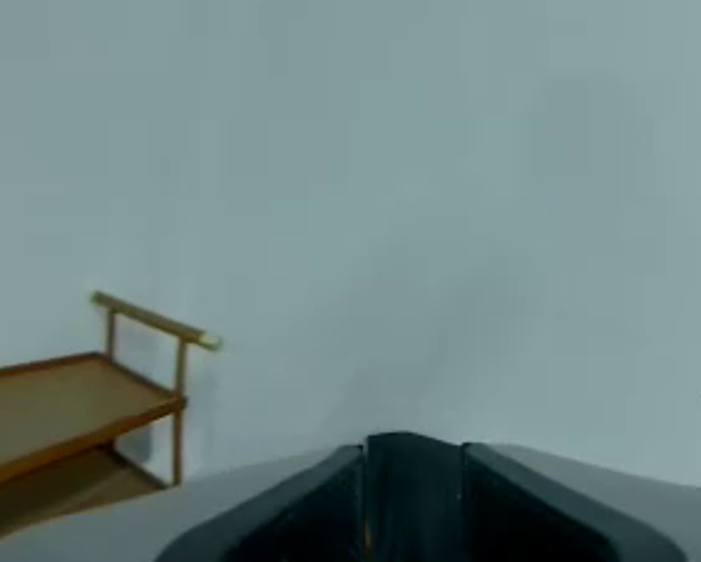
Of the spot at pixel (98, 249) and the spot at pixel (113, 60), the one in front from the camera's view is the spot at pixel (113, 60).
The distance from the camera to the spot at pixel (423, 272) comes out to 692 millimetres.
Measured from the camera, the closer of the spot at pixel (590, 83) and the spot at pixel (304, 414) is the spot at pixel (590, 83).
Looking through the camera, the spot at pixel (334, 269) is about 752 millimetres away.
